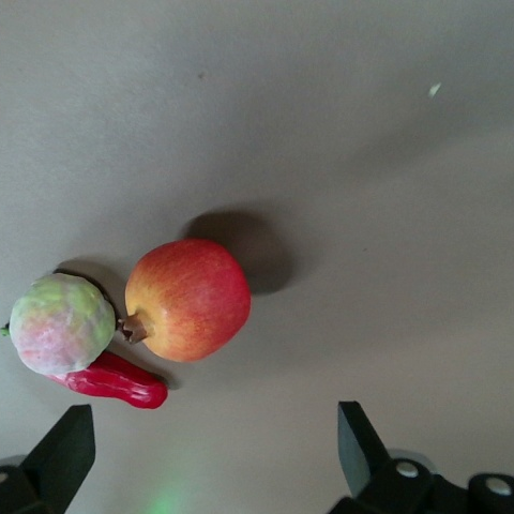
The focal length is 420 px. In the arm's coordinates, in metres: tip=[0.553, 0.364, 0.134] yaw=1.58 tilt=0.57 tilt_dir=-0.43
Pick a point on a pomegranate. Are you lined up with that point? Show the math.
Pomegranate: at (187, 299)
Where the gripper would land: (279, 231)
Offset right in the picture: about -0.040 m
Offset up in the picture: about -0.014 m
Picture right, in the arm's axes = (cos(yaw), sin(yaw)) = (cos(1.58), sin(1.58)) = (-0.009, 1.000)
Picture up, in the arm's axes = (-sin(yaw), cos(yaw)) = (-1.000, -0.009)
Move = offset right * picture right + offset up * picture up = -0.040 * (-0.009, 1.000) + (-0.014) * (-1.000, -0.009) = (0.014, -0.040) m
New position = tip + move = (0.553, 0.364) + (0.014, -0.040) = (0.567, 0.324) m
Length of the move = sqrt(0.014^2 + (-0.040)^2) = 0.042 m
Lined up (within 0.02 m)? 0.042 >= 0.02, so no
